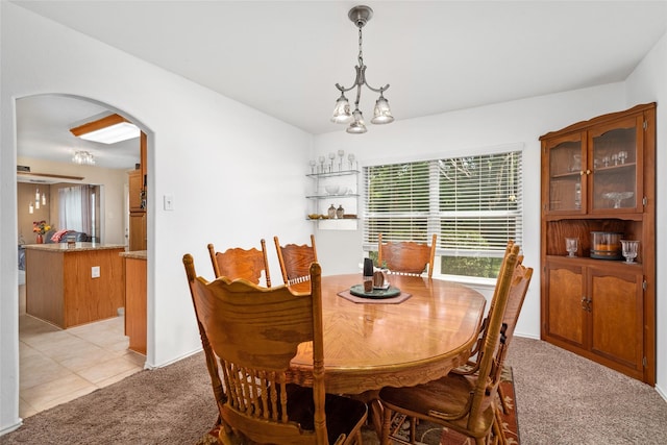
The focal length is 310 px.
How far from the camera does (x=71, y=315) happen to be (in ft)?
11.9

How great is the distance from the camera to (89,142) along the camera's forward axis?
4.90 meters

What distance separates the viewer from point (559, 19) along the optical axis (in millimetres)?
2018

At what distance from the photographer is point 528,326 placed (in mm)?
3297

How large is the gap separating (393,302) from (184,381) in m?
1.76

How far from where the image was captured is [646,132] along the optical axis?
2.37m

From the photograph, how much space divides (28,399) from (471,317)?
2.90m

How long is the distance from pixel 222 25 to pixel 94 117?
2688 mm

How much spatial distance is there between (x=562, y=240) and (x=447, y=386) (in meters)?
2.52

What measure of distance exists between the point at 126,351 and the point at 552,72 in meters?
4.60

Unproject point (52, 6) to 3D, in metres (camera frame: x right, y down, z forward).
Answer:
(-1.70, -1.31, 1.90)

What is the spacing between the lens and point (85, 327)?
3660 millimetres

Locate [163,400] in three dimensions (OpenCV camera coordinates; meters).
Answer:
(-1.15, 1.20, 2.12)

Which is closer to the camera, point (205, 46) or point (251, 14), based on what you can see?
point (251, 14)

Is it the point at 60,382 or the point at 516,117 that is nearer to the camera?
the point at 60,382

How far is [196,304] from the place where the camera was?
3.71 feet

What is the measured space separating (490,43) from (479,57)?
0.69 feet

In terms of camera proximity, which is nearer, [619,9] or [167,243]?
[619,9]

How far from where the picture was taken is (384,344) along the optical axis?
3.92ft

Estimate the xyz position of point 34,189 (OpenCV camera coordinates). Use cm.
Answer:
(-750, -84, 791)

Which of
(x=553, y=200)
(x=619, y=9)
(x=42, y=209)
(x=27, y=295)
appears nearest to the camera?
(x=619, y=9)

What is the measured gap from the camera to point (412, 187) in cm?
400

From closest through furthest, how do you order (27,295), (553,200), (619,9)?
(619,9) < (553,200) < (27,295)
